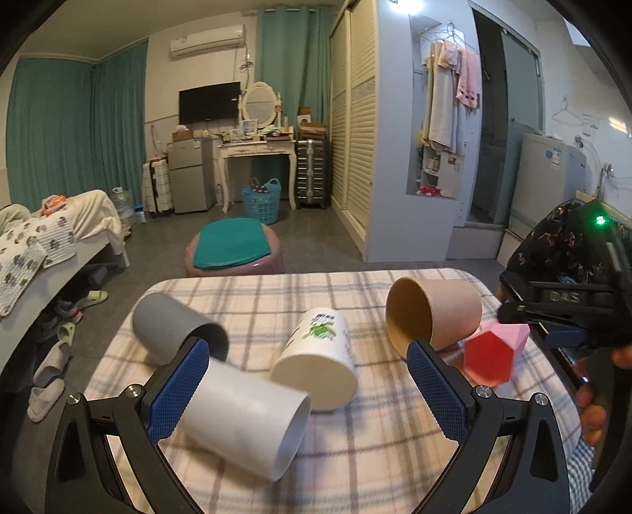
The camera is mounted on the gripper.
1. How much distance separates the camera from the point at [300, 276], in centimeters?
38 centimeters.
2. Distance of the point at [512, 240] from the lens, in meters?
1.33 meters.
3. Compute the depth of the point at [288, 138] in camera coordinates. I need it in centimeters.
204 centimeters.
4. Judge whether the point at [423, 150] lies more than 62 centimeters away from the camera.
Yep.
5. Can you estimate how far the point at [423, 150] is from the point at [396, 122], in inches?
9 inches.
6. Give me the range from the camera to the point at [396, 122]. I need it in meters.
1.03 meters.
